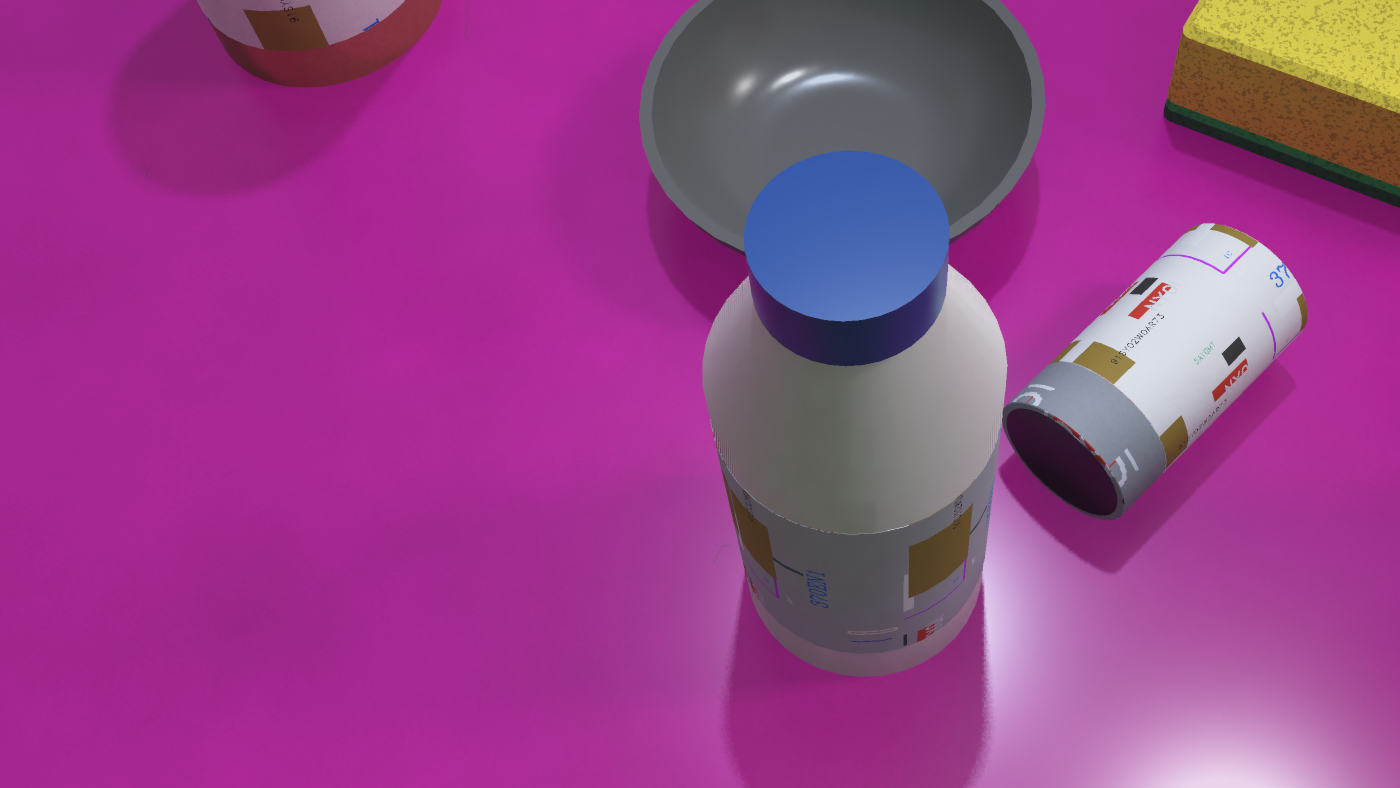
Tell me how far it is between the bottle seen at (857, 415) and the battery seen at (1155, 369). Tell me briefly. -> Best guess: 4.1 inches.
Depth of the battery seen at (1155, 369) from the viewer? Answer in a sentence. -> It's roughly 12.5 inches from the lens.
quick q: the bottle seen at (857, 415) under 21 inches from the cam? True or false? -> true
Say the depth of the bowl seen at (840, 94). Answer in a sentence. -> The depth is 15.6 inches.
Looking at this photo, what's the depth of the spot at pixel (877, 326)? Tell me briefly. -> 8.7 inches, roughly.
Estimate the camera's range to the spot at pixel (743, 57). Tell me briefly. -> Roughly 15.5 inches from the viewpoint.
